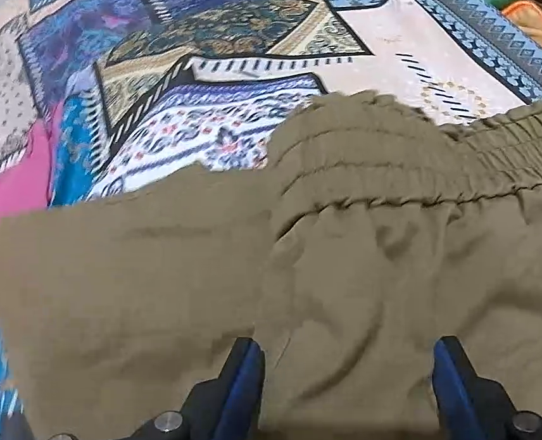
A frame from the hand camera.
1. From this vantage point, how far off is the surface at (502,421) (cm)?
6.6 cm
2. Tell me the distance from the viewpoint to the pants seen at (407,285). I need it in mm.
123 mm
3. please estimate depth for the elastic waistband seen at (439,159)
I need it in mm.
155 mm
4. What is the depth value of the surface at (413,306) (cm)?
11.8 cm
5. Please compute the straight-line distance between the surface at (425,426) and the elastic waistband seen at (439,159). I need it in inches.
4.3 in
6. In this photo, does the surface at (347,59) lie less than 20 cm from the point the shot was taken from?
no
